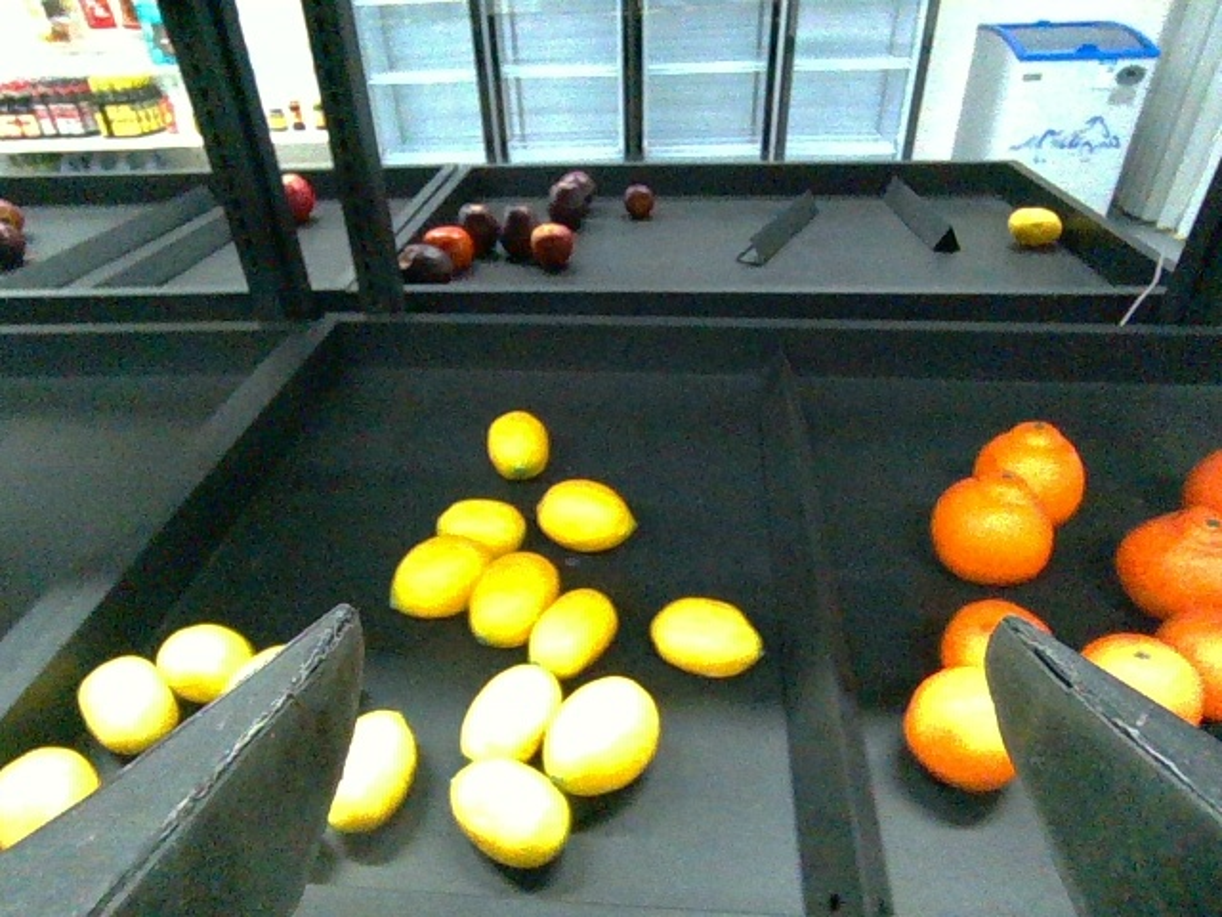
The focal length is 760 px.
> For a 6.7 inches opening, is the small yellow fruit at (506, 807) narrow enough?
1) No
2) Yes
2
